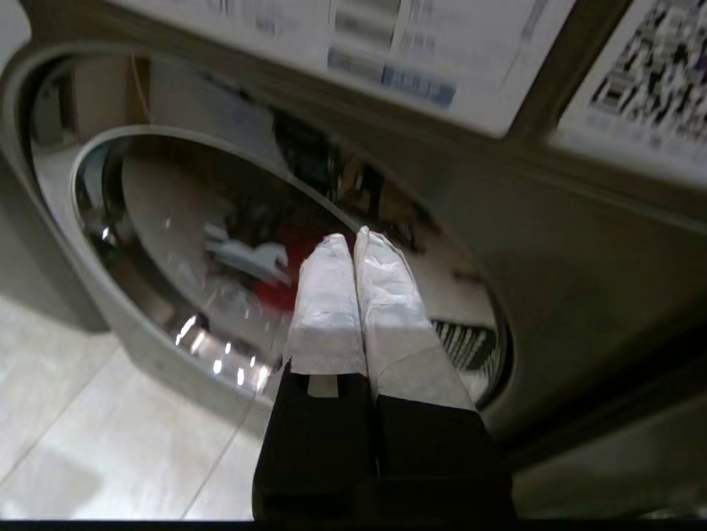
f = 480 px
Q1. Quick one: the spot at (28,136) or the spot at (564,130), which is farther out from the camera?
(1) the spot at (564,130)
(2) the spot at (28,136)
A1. 2

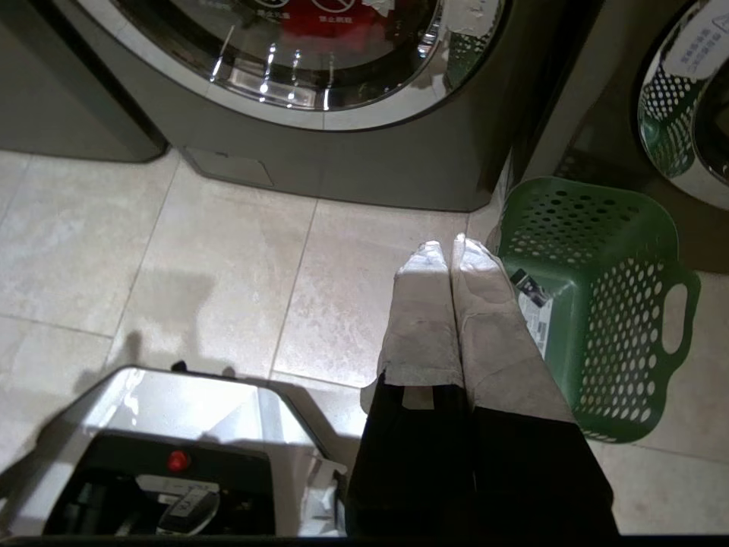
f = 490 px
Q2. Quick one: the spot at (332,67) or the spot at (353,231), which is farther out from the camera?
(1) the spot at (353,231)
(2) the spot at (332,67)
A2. 1

